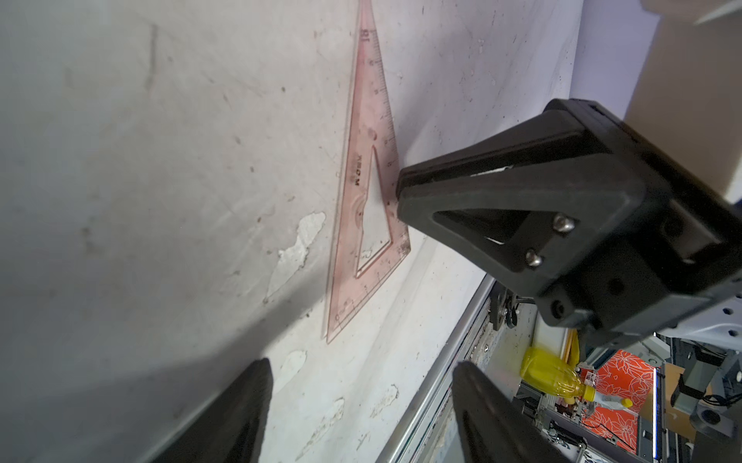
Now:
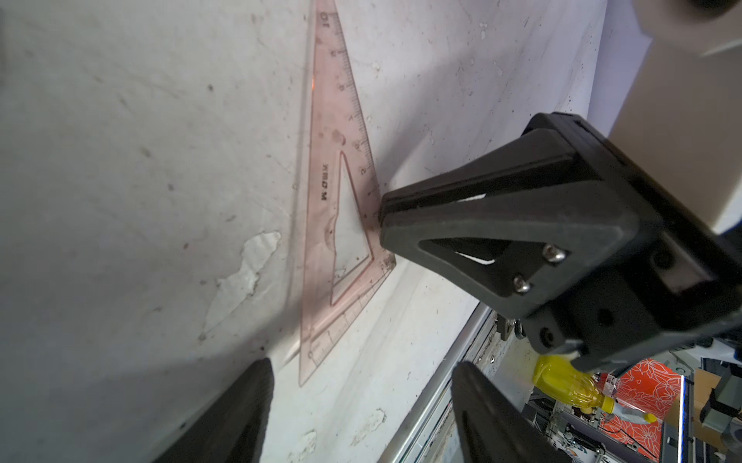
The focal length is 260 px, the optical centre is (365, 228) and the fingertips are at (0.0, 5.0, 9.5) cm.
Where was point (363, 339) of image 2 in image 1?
[383, 317]
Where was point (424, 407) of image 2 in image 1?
[429, 389]
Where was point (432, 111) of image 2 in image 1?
[441, 114]
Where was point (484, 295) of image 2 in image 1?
[496, 270]
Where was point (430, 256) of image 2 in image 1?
[444, 228]
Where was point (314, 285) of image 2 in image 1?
[345, 259]
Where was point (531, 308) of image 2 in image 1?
[543, 282]
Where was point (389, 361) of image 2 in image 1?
[402, 339]
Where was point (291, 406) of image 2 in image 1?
[325, 371]
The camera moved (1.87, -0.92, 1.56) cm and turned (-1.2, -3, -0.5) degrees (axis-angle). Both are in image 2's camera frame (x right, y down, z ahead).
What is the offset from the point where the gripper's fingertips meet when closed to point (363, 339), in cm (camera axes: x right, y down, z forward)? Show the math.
In image 1: (383, 317)
Lens distortion: small
Without the rotation = (383, 317) rotated by (1.2, 3, 0.5) degrees = (396, 312)
Shift in x = 396 - 363 = 33 px
Pixels from centre = 396 - 365 = 31 px
Depth = (focal length × move right - pixels from centre × move ahead) / shift = (260 × 1.87 - 31 × 1.56) / 33 = (486.2 - 48.36) / 33 = 437.84 / 33 = 13.3 cm
Right of the camera ≈ -0.1 cm
Down from the camera ≈ 5.3 cm
Offset = (right, down, depth) - fingertips = (-0.1, 5.3, 13.3) - (0.0, 5.0, 9.5) = (-0.1, 0.3, 3.8) cm
Between the fingers? no
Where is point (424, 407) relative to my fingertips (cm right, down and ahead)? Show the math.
In image 1: (429, 389)
Lens distortion: small
Without the rotation = (429, 389) rotated by (1.2, 3, 0.5) degrees = (441, 384)
Shift in y = 384 - 407 = -23 px
Pixels from centre = 384 - 228 = 156 px
Depth = (focal length × move down - pixels from centre × move ahead) / shift = (260 × (-0.92) - 156 × 1.56) / (-23) = (-239.2 - 243.36) / (-23) = -482.56 / (-23) = 21.0 cm
Right of the camera ≈ 4.8 cm
Down from the camera ≈ 13.6 cm
Offset = (right, down, depth) - fingertips = (4.8, 13.6, 21.0) - (0.0, 5.0, 9.5) = (4.8, 8.6, 11.5) cm
Between the fingers? no
